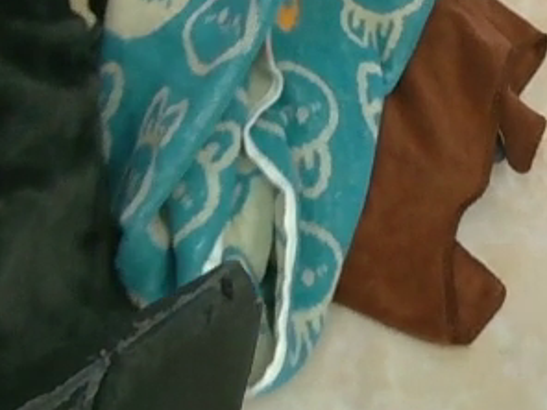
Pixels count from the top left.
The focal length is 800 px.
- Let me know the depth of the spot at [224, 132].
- 36.7 centimeters
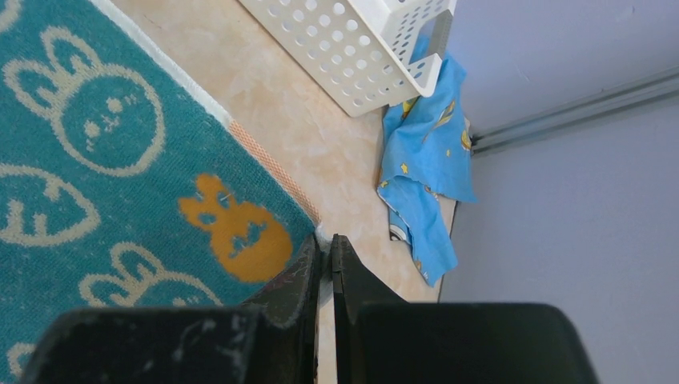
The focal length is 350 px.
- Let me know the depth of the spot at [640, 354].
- 30.8 centimeters
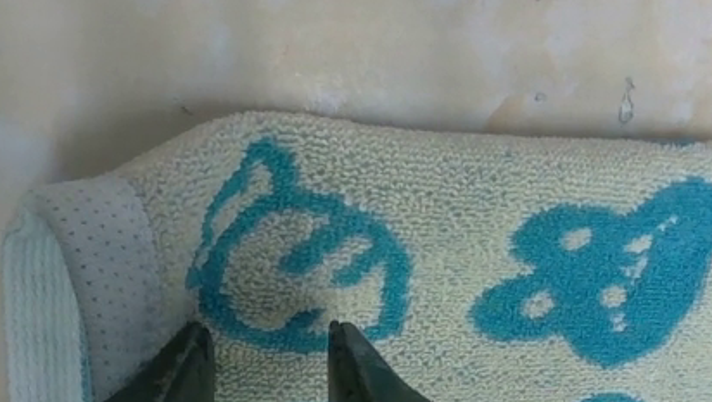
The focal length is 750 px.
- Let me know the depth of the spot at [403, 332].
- 16.2 centimeters
